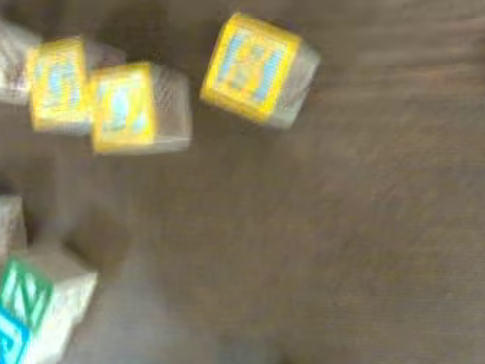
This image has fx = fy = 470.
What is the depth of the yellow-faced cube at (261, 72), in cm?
19.4
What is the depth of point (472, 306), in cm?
19.7
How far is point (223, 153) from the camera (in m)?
0.220
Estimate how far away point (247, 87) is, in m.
0.180
